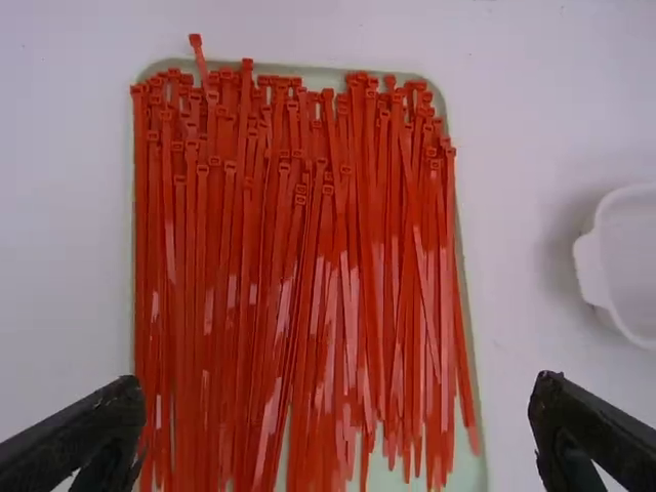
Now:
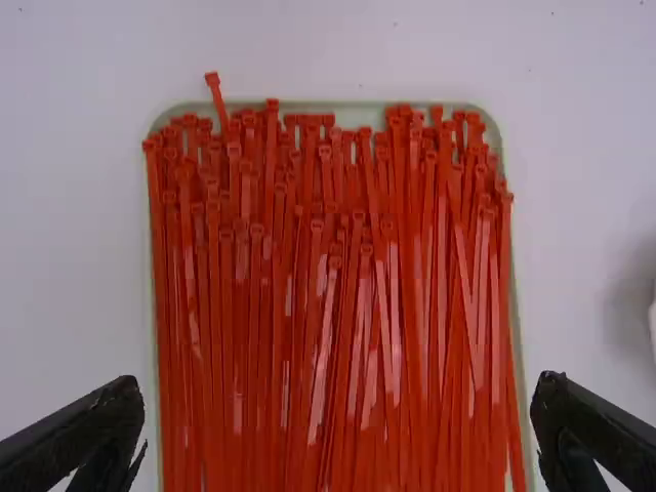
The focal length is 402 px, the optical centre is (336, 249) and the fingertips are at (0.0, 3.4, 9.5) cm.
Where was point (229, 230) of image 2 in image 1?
[205, 165]
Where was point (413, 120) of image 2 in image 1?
[369, 84]
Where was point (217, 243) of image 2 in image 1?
[195, 176]
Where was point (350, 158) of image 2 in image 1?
[314, 114]
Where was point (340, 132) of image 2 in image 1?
[306, 92]
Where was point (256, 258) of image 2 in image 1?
[229, 191]
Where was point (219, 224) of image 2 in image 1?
[197, 160]
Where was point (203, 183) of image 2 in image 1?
[183, 126]
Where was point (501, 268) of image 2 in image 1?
[447, 210]
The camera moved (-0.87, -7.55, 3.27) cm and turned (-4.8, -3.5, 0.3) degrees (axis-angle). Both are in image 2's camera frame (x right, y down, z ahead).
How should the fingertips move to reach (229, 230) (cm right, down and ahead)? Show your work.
Match in image 1: (205, 165)
Lens distortion: small
With the camera's turn undone = (205, 165) rotated by (4.8, 3.5, -0.3) degrees = (229, 132)
Shift in y = 132 - 230 = -98 px
Pixels from centre = 132 - 249 = -117 px
Depth = (focal length * move down - pixels from centre * move ahead) / shift = (402 * (-7.55) - (-117) * 3.27) / (-98) = (-3035.1 - (-382.59)) / (-98) = -2652.51 / (-98) = 27.1 cm
Right of the camera = (x - centre x) * depth / focal length = (229 - 336) * 27.1 / 402 = -7.2 cm
Down from the camera = (y - centre y) * depth / focal length = (230 - 249) * 27.1 / 402 = -1.3 cm
Offset = (right, down, depth) - fingertips = (-7.2, -1.3, 27.1) - (0.0, 3.4, 9.5) = (-7.2, -4.7, 17.6) cm
Between the fingers? no
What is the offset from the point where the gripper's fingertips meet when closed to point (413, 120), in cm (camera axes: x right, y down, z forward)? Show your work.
Match in image 1: (369, 84)
Lens distortion: small
With the camera's turn undone = (369, 84) rotated by (4.8, 3.5, -0.3) degrees = (395, 42)
Shift in y = 42 - 120 = -78 px
Pixels from centre = 42 - 249 = -207 px
Depth = (focal length * move down - pixels from centre * move ahead) / shift = (402 * (-7.55) - (-207) * 3.27) / (-78) = (-3035.1 - (-676.89)) / (-78) = -2358.21 / (-78) = 30.2 cm
Right of the camera = (x - centre x) * depth / focal length = (413 - 336) * 30.2 / 402 = 5.8 cm
Down from the camera = (y - centre y) * depth / focal length = (120 - 249) * 30.2 / 402 = -9.7 cm
Offset = (right, down, depth) - fingertips = (5.8, -9.7, 30.2) - (0.0, 3.4, 9.5) = (5.8, -13.1, 20.7) cm
Between the fingers? no
